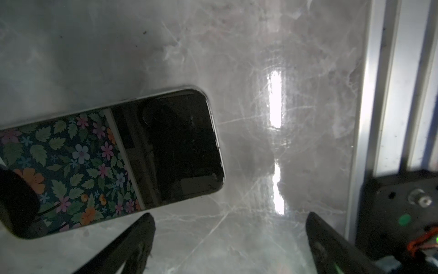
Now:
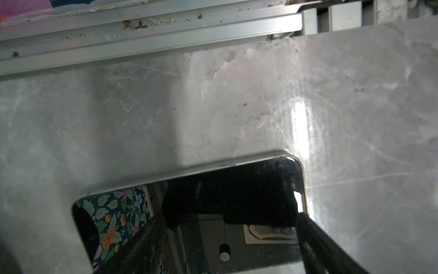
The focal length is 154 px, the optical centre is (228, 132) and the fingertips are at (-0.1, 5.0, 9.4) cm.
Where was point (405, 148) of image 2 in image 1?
[308, 82]
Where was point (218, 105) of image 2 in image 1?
[114, 33]
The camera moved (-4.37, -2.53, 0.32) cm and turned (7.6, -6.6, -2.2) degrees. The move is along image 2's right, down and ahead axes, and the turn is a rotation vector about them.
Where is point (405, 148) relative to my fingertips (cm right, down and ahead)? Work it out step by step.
Same point in image 1: (308, 82)
Lens distortion: small
Without the rotation = (308, 82) rotated by (-7.6, 6.6, 2.2) degrees = (330, 105)
Shift in x = 330 - 405 = -75 px
Pixels from centre = 330 - 228 = 102 px
Depth = (focal length * move right - pixels from centre * move ahead) / shift = (154 * (-4.37) - 102 * 0.32) / (-75) = (-672.98 - 32.64) / (-75) = -705.62 / (-75) = 9.4 cm
Right of the camera = (x - centre x) * depth / focal length = (405 - 228) * 9.4 / 154 = 10.8 cm
Down from the camera = (y - centre y) * depth / focal length = (148 - 132) * 9.4 / 154 = 1.0 cm
Offset = (right, down, depth) - fingertips = (10.8, 1.0, 9.4) - (-0.1, 5.0, 9.4) = (10.9, -4.0, 0.0) cm
Between the fingers? no
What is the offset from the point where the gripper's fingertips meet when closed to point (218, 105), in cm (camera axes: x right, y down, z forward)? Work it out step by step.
Same point in image 1: (114, 33)
Lens distortion: small
Without the rotation = (114, 33) rotated by (-7.6, 6.6, 2.2) degrees = (149, 62)
Shift in x = 149 - 218 = -69 px
Pixels from centre = 149 - 228 = -79 px
Depth = (focal length * move right - pixels from centre * move ahead) / shift = (154 * (-4.37) - (-79) * 0.32) / (-69) = (-672.98 - (-25.28)) / (-69) = -647.7 / (-69) = 9.4 cm
Right of the camera = (x - centre x) * depth / focal length = (218 - 228) * 9.4 / 154 = -0.6 cm
Down from the camera = (y - centre y) * depth / focal length = (105 - 132) * 9.4 / 154 = -1.6 cm
Offset = (right, down, depth) - fingertips = (-0.6, -1.6, 9.4) - (-0.1, 5.0, 9.4) = (-0.5, -6.6, 0.0) cm
Between the fingers? no
